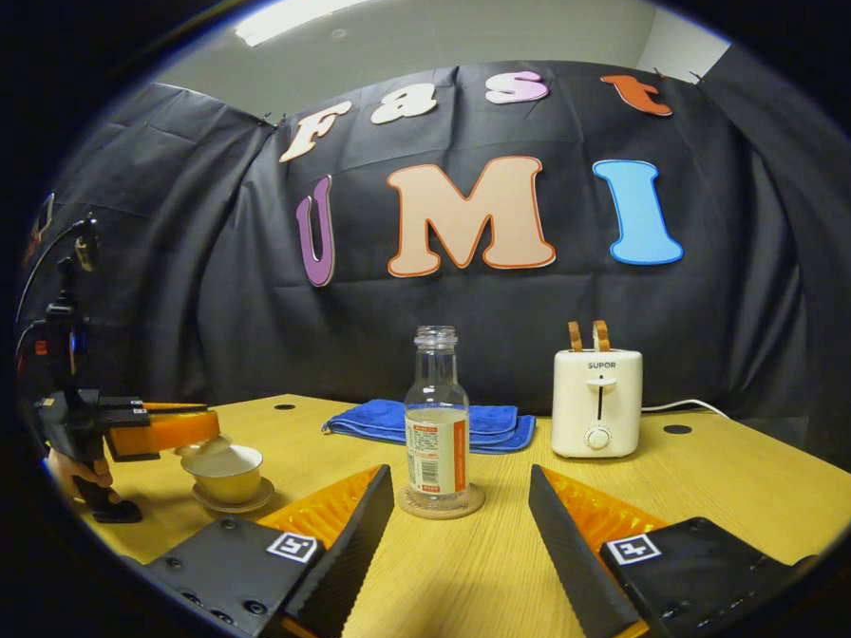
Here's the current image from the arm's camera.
Prompt: Is the bottle over 30 mm across?
Response: yes

Prompt: Which direction on screen, down or up, brings the white toaster to the round cork coaster seen at (x=471, y=499)?
Response: down

Prompt: Left or right: which way does the white toaster travel to reach the bottle in this shot?
Response: left

Prompt: What depth direction, closer to the camera or farther from it, takes the blue towel seen at (x=374, y=421) to the white toaster?
Response: closer

